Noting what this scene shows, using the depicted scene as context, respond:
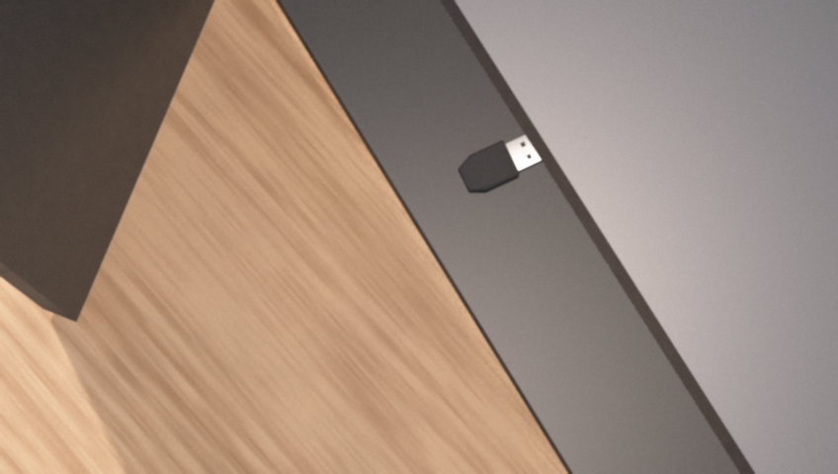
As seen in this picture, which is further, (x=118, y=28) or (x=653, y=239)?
(x=118, y=28)

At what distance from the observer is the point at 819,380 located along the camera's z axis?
40.1cm

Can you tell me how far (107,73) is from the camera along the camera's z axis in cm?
62.8

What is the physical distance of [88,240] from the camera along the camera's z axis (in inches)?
27.30

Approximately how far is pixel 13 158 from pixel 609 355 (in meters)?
0.257

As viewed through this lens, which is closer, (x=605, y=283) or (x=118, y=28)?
(x=118, y=28)

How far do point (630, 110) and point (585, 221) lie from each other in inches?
1.06

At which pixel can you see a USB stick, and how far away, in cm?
(497, 164), 71.8 cm

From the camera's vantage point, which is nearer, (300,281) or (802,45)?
(802,45)

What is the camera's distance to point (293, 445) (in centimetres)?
72.1

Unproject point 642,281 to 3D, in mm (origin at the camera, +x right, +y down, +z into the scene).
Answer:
(48, 10, 405)

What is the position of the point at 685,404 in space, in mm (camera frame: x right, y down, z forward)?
(101, 63, 710)

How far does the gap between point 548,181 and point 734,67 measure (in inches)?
12.30

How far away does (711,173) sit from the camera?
0.409 meters

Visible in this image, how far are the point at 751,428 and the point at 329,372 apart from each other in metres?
0.344

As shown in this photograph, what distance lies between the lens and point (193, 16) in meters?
0.722

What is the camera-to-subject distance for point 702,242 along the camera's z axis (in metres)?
0.407

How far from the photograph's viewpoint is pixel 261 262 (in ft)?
2.408
